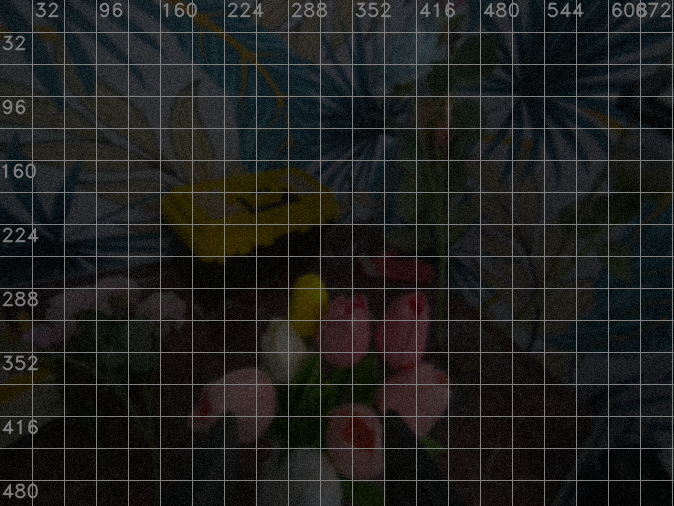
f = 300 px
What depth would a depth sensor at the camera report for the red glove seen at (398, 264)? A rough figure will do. About 87 centimeters.
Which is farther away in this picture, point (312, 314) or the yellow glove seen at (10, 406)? The yellow glove seen at (10, 406).
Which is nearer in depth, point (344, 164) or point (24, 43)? Point (24, 43).
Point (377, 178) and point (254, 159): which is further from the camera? Point (377, 178).
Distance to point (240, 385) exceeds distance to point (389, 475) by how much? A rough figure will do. About 7 centimeters.
